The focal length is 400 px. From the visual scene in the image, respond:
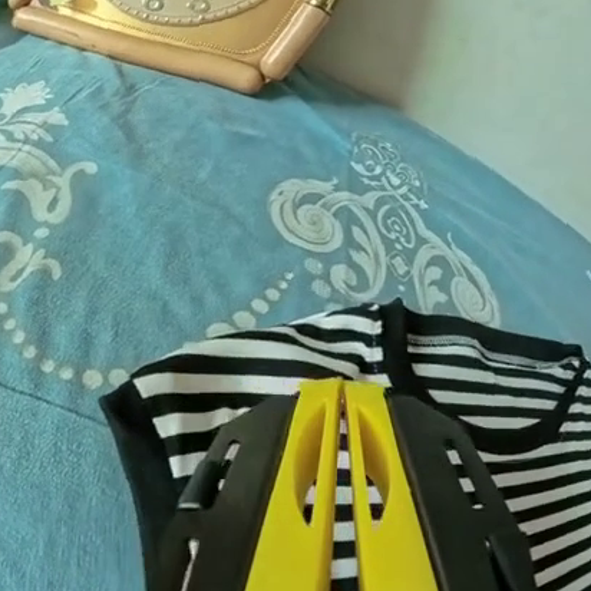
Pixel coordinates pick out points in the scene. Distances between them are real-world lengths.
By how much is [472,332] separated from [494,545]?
0.795ft

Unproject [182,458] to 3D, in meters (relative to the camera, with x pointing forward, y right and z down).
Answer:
(0.156, -0.049, 0.066)

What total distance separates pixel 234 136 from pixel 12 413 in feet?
0.899

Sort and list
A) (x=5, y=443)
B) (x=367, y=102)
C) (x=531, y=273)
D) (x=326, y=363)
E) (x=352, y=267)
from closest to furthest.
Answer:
(x=5, y=443) < (x=326, y=363) < (x=352, y=267) < (x=531, y=273) < (x=367, y=102)

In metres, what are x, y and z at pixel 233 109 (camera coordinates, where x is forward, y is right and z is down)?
(0.373, -0.061, -0.178)

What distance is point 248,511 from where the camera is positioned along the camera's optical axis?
7.5cm

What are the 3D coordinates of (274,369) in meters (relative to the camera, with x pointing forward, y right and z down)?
(0.200, -0.011, 0.036)

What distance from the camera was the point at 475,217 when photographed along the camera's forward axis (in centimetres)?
42.3

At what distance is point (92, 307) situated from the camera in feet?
0.659

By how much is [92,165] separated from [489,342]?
31.9 centimetres

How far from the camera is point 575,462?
0.835 ft

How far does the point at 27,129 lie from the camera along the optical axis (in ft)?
0.887

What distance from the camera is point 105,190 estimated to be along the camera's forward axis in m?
0.256

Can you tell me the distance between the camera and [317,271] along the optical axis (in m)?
0.276

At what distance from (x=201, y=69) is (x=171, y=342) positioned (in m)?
0.308

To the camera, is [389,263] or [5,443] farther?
[389,263]

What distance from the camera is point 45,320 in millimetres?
186

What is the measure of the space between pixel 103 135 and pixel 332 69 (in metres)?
0.343

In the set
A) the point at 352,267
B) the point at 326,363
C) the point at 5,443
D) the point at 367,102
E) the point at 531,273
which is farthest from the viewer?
the point at 367,102

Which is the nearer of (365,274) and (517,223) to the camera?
(365,274)

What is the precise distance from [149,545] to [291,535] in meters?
0.103

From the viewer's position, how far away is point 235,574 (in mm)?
61

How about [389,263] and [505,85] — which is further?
[505,85]
